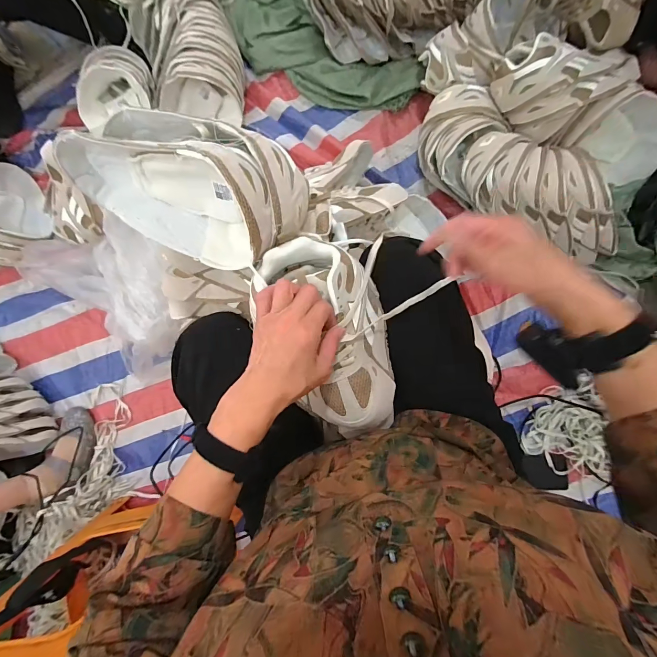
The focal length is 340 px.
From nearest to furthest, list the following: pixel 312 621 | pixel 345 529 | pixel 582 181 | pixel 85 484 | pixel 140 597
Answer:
pixel 312 621
pixel 345 529
pixel 140 597
pixel 582 181
pixel 85 484

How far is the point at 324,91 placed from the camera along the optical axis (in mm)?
857

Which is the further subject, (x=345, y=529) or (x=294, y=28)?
(x=294, y=28)

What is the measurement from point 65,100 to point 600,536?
1.41 metres

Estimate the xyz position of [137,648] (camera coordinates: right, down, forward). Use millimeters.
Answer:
(-131, 220, 234)

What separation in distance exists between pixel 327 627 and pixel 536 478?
778mm

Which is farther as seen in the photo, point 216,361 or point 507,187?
point 507,187

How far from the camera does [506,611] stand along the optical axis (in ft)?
0.55

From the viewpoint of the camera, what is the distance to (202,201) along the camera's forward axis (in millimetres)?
424

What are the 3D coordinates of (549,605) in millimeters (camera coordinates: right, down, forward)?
(105, 132, 162)

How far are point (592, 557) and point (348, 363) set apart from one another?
260 mm

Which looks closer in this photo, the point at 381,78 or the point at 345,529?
the point at 345,529

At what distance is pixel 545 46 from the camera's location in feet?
1.97

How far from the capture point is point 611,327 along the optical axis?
10.84 inches

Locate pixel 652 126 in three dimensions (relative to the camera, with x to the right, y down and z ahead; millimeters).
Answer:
(665, -415, 699)

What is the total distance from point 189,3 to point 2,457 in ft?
4.08

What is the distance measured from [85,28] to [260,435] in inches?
44.18

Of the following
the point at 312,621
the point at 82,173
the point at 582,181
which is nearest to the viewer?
the point at 312,621

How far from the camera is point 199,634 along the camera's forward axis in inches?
7.78

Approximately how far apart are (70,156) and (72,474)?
31.23 inches

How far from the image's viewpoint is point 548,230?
68.4 centimetres

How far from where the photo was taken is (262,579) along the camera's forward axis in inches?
8.23

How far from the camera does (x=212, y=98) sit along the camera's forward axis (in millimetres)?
848
